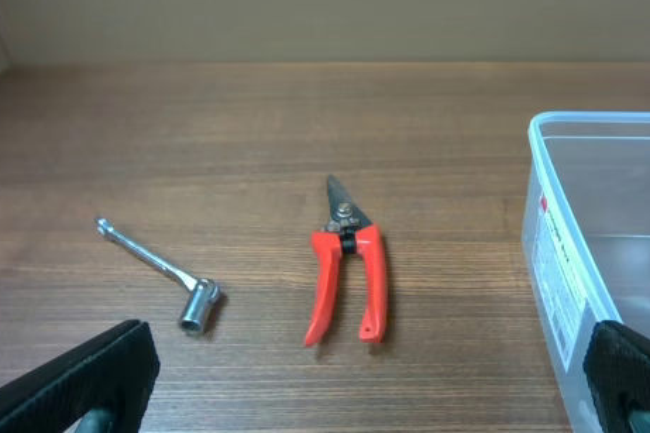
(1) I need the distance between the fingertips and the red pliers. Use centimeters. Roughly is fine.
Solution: 24 cm
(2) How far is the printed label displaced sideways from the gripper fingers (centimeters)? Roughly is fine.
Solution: right by 9 cm
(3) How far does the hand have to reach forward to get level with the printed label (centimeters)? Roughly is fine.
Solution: 11 cm
